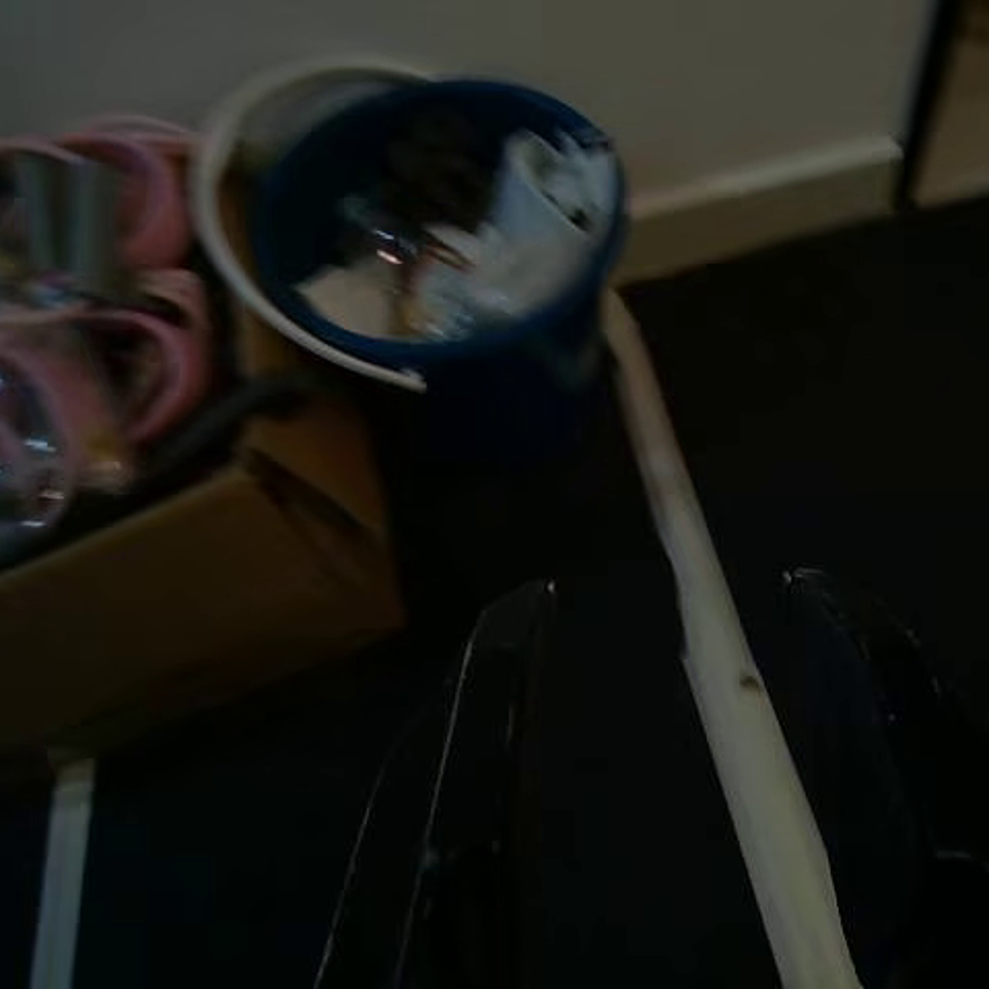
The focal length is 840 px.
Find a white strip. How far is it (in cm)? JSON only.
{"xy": [722, 703], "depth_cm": 76.2}
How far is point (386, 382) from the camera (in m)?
0.67
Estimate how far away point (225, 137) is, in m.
0.64
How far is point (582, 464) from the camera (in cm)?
87.9
